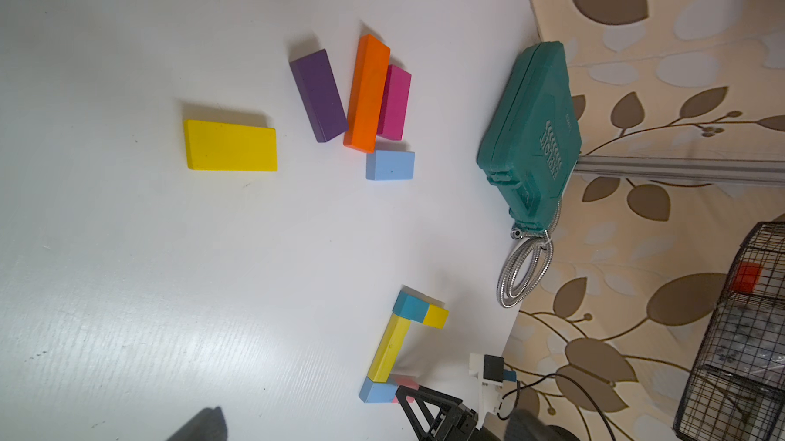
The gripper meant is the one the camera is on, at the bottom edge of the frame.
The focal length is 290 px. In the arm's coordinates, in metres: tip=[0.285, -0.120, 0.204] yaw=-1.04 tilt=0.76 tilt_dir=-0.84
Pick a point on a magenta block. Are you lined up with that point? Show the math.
Magenta block: at (397, 86)
Going straight down, the gripper lands at: (200, 267)
Gap right in the picture ≈ 0.192 m
Gap up in the picture ≈ 0.135 m
Picture right, in the arm's axes = (cos(yaw), sin(yaw)) = (cos(-1.04), sin(-1.04)) = (0.506, -0.862)
Picture up, in the arm's axes = (-sin(yaw), cos(yaw)) = (0.862, 0.506)
Move = gap right × picture right + gap up × picture up = 0.192 × (0.506, -0.862) + 0.135 × (0.862, 0.506) = (0.214, -0.097) m
Goal = tip + move = (0.285, -0.120) + (0.214, -0.097) = (0.499, -0.217) m
Distance to move = √(0.214² + (-0.097)²) = 0.235 m
Lined up (within 0.02 m)? 0.235 ≥ 0.02, so no
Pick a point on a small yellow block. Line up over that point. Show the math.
Small yellow block: at (438, 315)
Going straight down, the gripper lands at: (200, 267)
Gap right in the picture ≈ 0.298 m
Gap up in the picture ≈ -0.142 m
Picture right, in the arm's axes = (cos(yaw), sin(yaw)) = (cos(-1.04), sin(-1.04)) = (0.506, -0.862)
Picture up, in the arm's axes = (-sin(yaw), cos(yaw)) = (0.862, 0.506)
Move = gap right × picture right + gap up × picture up = 0.298 × (0.506, -0.862) + (-0.142) × (0.862, 0.506) = (0.028, -0.329) m
Goal = tip + move = (0.285, -0.120) + (0.028, -0.329) = (0.313, -0.449) m
Distance to move = √(0.028² + (-0.329)²) = 0.330 m
Lined up already (within 0.02 m)? 0.330 ≥ 0.02, so no
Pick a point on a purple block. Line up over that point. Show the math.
Purple block: at (310, 68)
Going straight down, the gripper lands at: (200, 267)
Gap right in the picture ≈ 0.097 m
Gap up in the picture ≈ 0.137 m
Picture right, in the arm's axes = (cos(yaw), sin(yaw)) = (cos(-1.04), sin(-1.04)) = (0.506, -0.862)
Picture up, in the arm's axes = (-sin(yaw), cos(yaw)) = (0.862, 0.506)
Move = gap right × picture right + gap up × picture up = 0.097 × (0.506, -0.862) + 0.137 × (0.862, 0.506) = (0.167, -0.014) m
Goal = tip + move = (0.285, -0.120) + (0.167, -0.014) = (0.452, -0.134) m
Distance to move = √(0.167² + (-0.014)²) = 0.168 m
Lined up already (within 0.02 m)? 0.168 ≥ 0.02, so no
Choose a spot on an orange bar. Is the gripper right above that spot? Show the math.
Orange bar: at (373, 54)
Going straight down, the gripper lands at: (200, 267)
Gap right in the picture ≈ 0.162 m
Gap up in the picture ≈ 0.157 m
Picture right, in the arm's axes = (cos(yaw), sin(yaw)) = (cos(-1.04), sin(-1.04)) = (0.506, -0.862)
Picture up, in the arm's axes = (-sin(yaw), cos(yaw)) = (0.862, 0.506)
Move = gap right × picture right + gap up × picture up = 0.162 × (0.506, -0.862) + 0.157 × (0.862, 0.506) = (0.217, -0.060) m
Goal = tip + move = (0.285, -0.120) + (0.217, -0.060) = (0.502, -0.180) m
Distance to move = √(0.217² + (-0.060)²) = 0.225 m
Lined up (within 0.02 m)? 0.225 ≥ 0.02, so no
